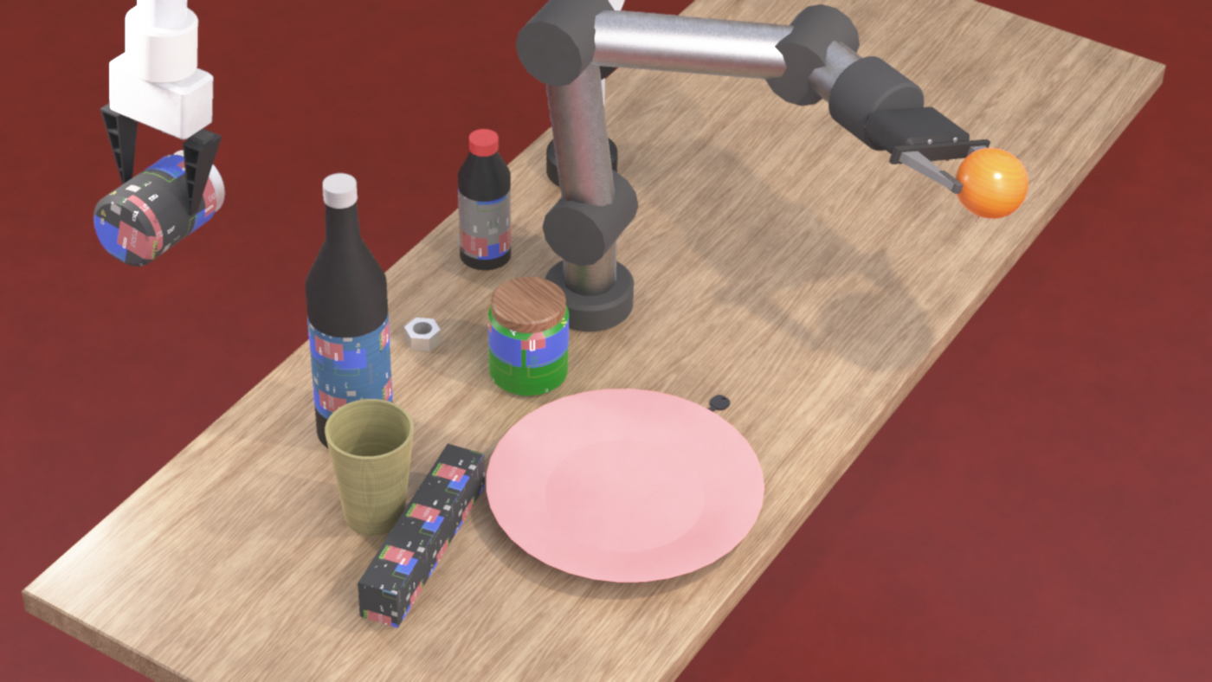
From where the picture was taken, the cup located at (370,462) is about 2.2 meters away.
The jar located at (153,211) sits 2.4 meters from the camera.
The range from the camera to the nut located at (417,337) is 2.4 meters.
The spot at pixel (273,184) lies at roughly 3.7 meters from the camera.
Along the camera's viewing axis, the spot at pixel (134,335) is 3.4 meters out.
